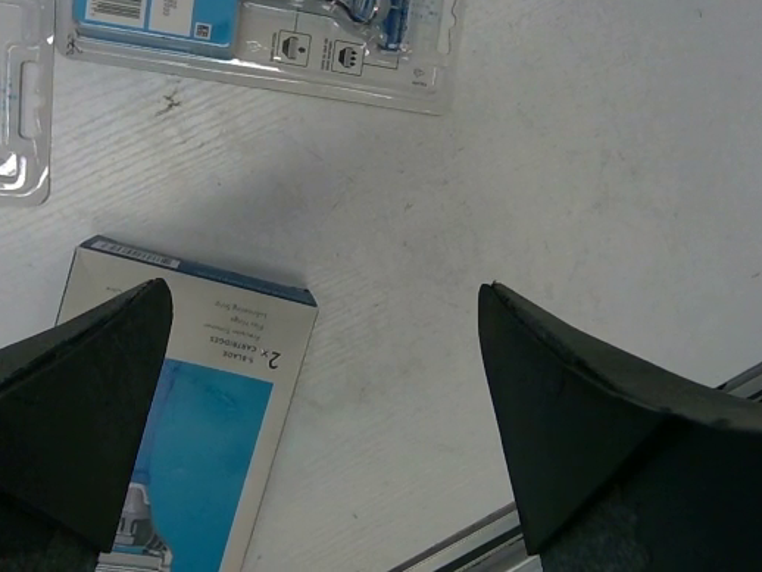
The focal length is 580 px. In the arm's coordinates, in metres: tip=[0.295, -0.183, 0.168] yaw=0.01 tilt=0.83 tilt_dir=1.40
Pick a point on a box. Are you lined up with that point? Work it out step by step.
Box: pixel (241, 330)
Where the gripper would land if lowered vertically: (279, 237)
Gap right in the image: about -0.020 m
Gap up in the image: about -0.040 m
Image right, in the arm's axes = (cos(yaw), sin(yaw)) = (cos(0.01), sin(0.01)) = (1.000, 0.010)
Image up, in the arm's axes = (-sin(yaw), cos(yaw)) = (-0.010, 1.000)
Move = gap right * image right + gap up * image up = -0.020 * (1.000, 0.010) + (-0.040) * (-0.010, 1.000) = (-0.020, -0.040) m
New position = tip + move = (0.295, -0.183) + (-0.020, -0.040) = (0.275, -0.223) m
Length of the move = sqrt((-0.020)^2 + (-0.040)^2) = 0.045 m
Lined up (within 0.02 m)? 0.045 >= 0.02, so no
